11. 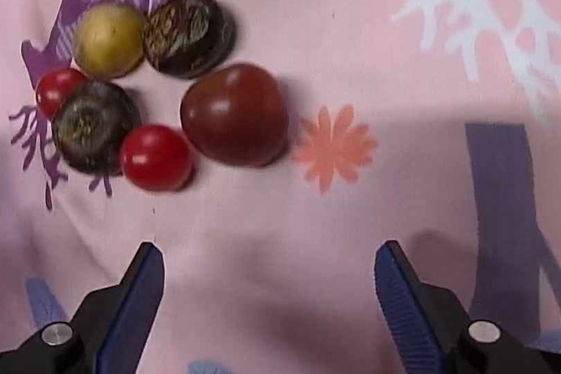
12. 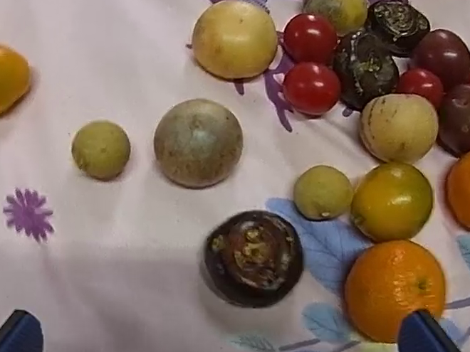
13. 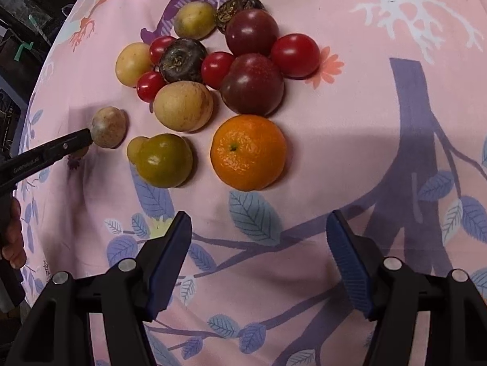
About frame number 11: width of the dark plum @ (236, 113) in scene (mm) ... 40
